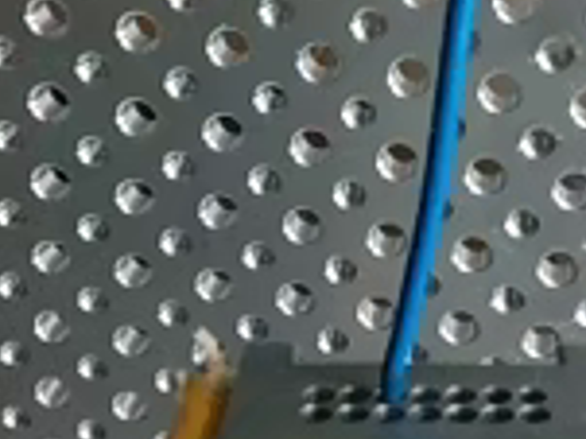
The camera sees the grey connector located at x=428, y=433 at a depth of 113 mm.
The range from the camera to pixel x=490, y=405 is 116 mm.
In this image, the depth of pixel x=106, y=390 is roughly 305 mm.
